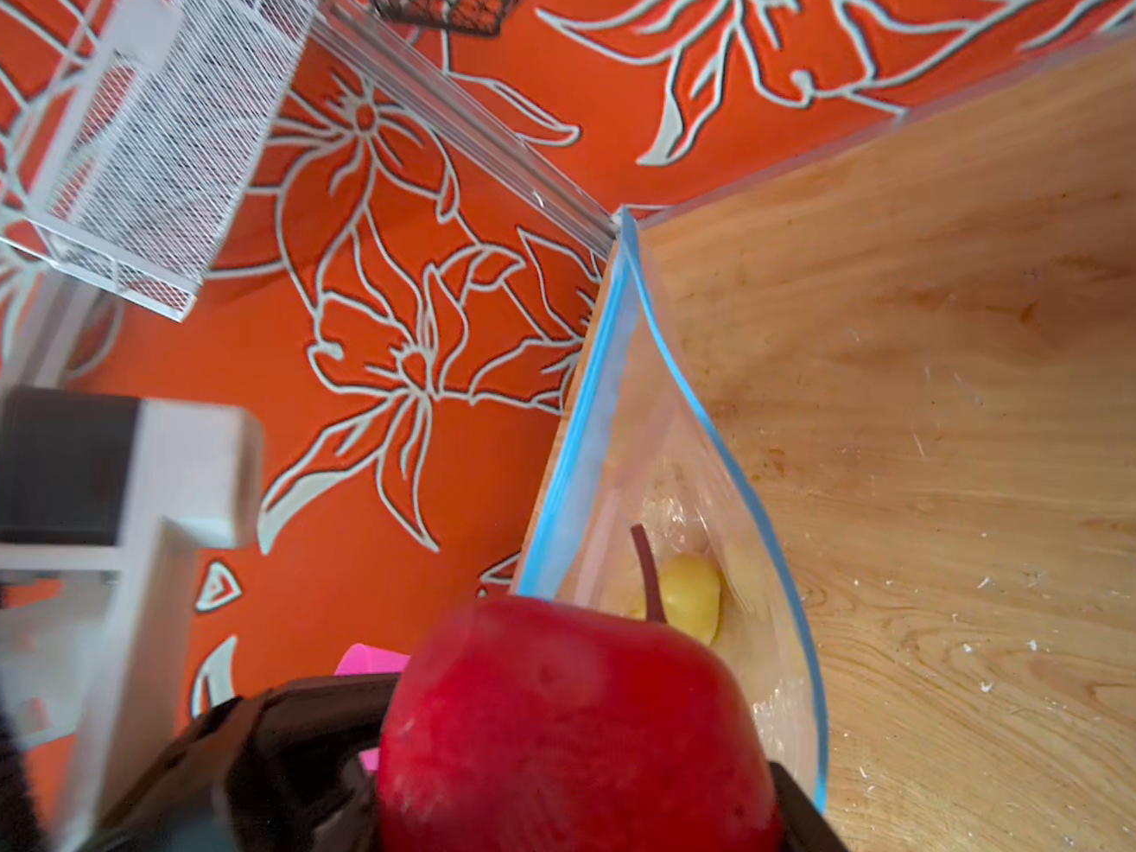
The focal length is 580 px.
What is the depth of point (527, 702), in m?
0.074
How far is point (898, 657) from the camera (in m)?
0.313
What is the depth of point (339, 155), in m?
0.559
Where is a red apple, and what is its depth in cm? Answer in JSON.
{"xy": [584, 826], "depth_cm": 6.7}
